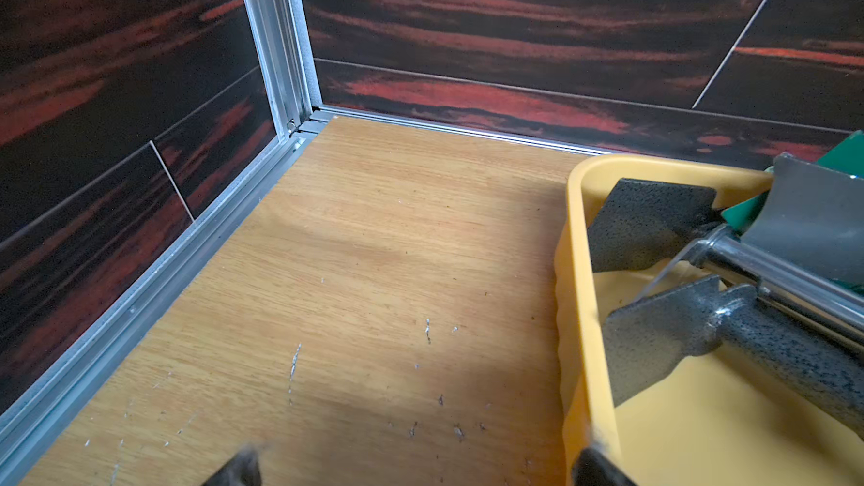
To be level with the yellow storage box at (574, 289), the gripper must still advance 0.08 m.
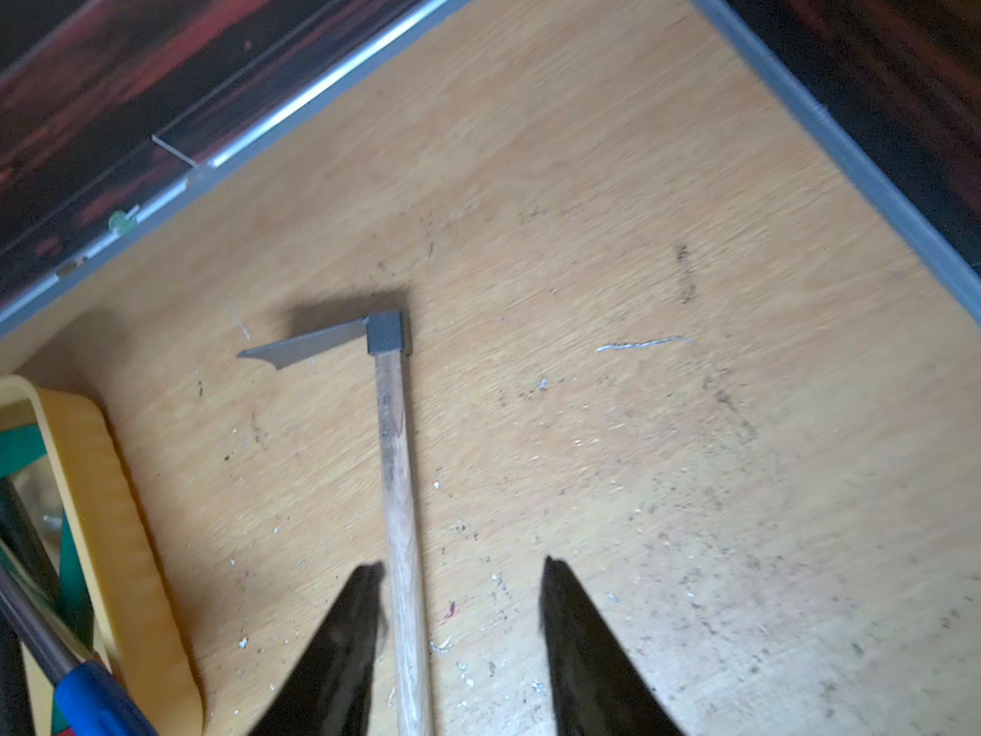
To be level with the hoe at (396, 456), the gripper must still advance 0.21 m.
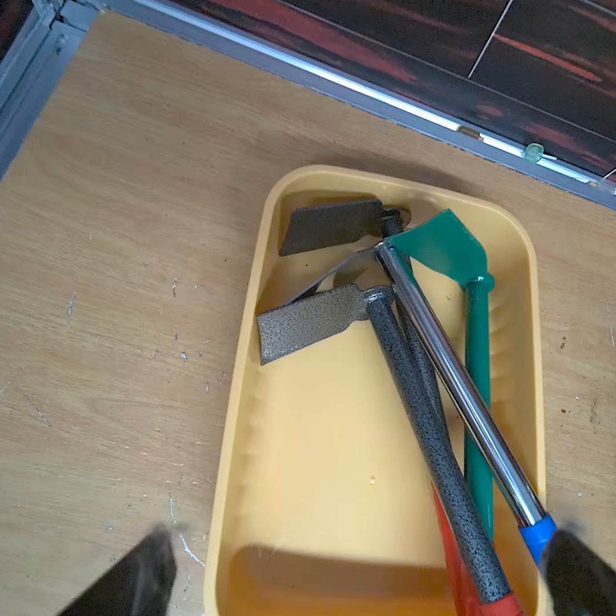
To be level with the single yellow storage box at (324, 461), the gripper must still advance 0.20 m.
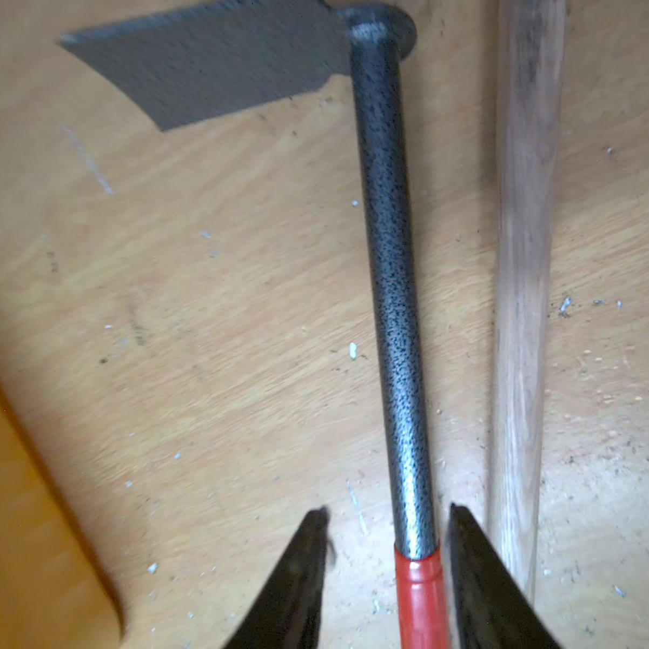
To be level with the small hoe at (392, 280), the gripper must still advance 0.09 m.
